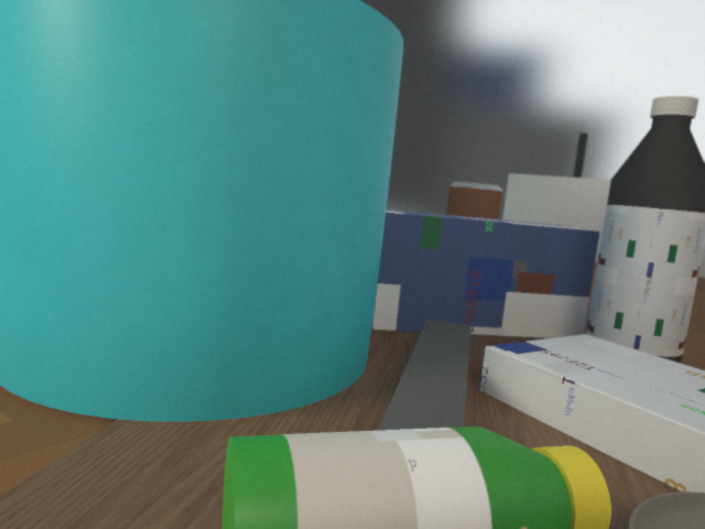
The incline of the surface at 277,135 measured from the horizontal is 90 degrees.
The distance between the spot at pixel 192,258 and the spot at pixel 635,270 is 32 cm.
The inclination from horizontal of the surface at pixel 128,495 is 0 degrees.
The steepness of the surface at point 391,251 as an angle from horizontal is 90 degrees.
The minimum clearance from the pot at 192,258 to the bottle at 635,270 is 18 cm.
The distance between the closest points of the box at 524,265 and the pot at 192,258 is 3 cm.
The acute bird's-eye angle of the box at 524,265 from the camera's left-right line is 9 degrees.
